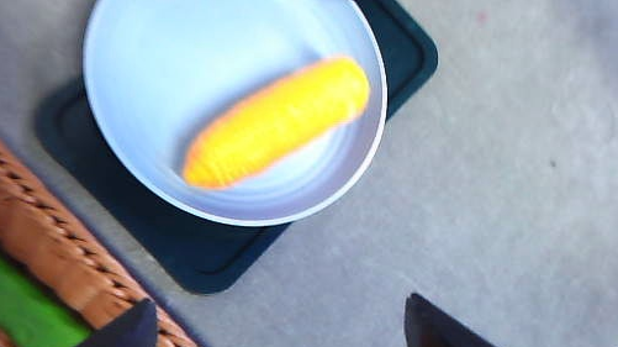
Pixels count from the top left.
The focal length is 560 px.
Would a rule saying the gripper must be to the right of the green pepper at (36, 321), in the camera's view, be satisfied?
yes

Seen from the wrist camera, if the arm fetches the green pepper at (36, 321) and brings it back to the gripper's starting point, is the trip out a move to the left?
yes

